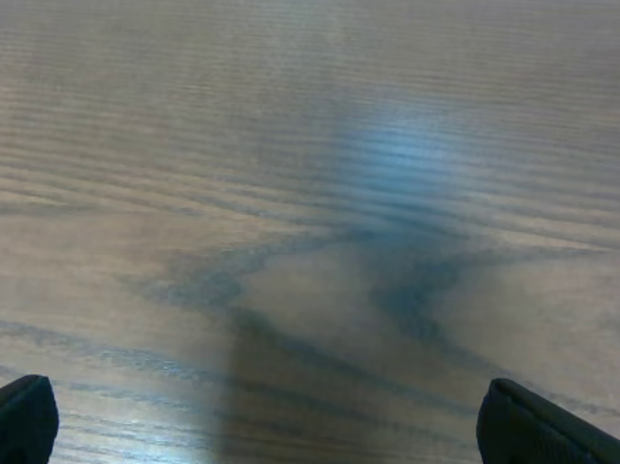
Tell me the distance from the viewpoint to pixel x=134, y=69. (in inches) Return JSON. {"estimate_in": 10.3}
I'm trying to figure out if pixel x=268, y=194 or pixel x=214, y=404 is closer to the camera. Which? Return JSON. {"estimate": "pixel x=214, y=404"}
Of pixel x=205, y=367 and pixel x=93, y=94, which one is farther from the camera? Return JSON. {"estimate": "pixel x=93, y=94"}
How far are pixel x=234, y=308 and pixel x=268, y=194 from each other in inches? Return JSON. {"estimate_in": 2.4}
Pixel x=234, y=308 vs pixel x=535, y=444, which is nearer the lens? Return JSON. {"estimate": "pixel x=535, y=444"}
Any idea how far pixel x=535, y=444 is from pixel x=93, y=94 in inches? Return JSON. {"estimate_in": 10.3}
